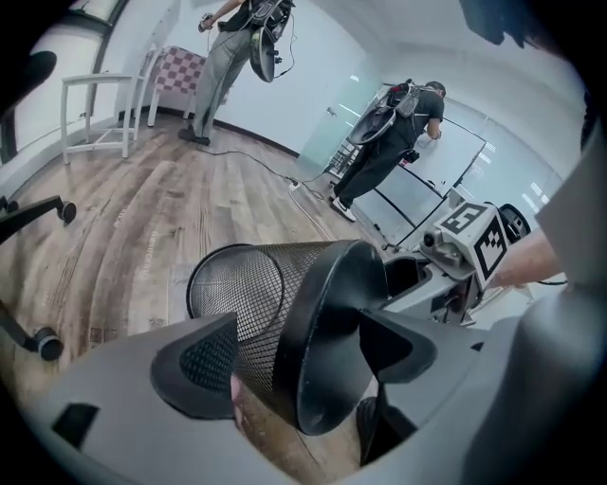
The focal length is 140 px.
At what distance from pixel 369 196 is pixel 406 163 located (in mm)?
746

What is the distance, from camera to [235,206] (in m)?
0.61

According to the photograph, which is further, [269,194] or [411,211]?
[411,211]

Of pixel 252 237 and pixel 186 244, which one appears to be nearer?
pixel 186 244

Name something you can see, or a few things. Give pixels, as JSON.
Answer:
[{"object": "wastebasket", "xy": [275, 284]}]

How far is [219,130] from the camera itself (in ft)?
4.86

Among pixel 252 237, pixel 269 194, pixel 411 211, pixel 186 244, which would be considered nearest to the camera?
pixel 186 244

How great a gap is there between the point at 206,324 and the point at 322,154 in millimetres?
3029

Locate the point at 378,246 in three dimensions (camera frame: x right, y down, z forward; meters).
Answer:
(0.808, 0.033, 1.365)

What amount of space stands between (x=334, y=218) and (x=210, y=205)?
0.94 meters

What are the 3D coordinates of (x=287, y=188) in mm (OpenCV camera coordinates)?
(-102, -454, 1120)

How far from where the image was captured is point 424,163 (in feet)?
3.90

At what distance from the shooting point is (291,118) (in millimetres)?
1916

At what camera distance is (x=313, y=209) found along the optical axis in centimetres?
107.0

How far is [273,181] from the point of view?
1.07 meters

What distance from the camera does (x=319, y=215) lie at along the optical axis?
105.2 centimetres

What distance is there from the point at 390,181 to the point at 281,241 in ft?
5.74

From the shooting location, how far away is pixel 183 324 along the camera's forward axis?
0.06 m
